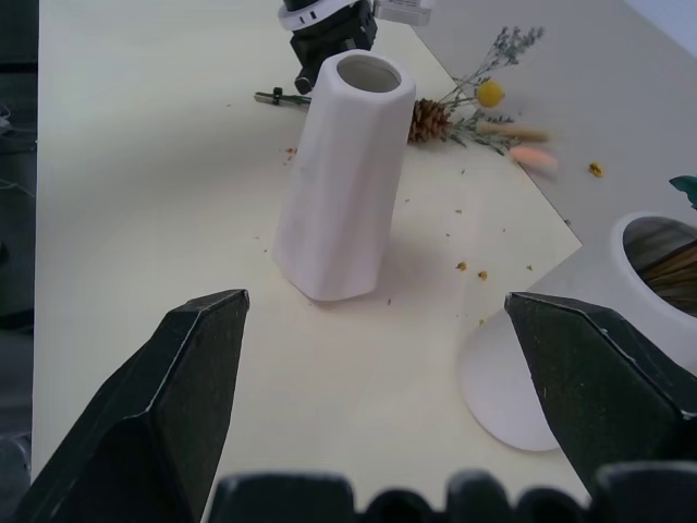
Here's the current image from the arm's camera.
Prompt: What is the length of the slim vase at <340, 175> at its widest or tallest, whichever is longer (cm)?
Response: 14.8 cm

Prompt: please estimate depth for the slim vase at <340, 175>
I need it in cm.
Response: 21.0 cm

Prompt: How broad is the slim vase at <340, 175> (cm)?
Response: 5.5 cm

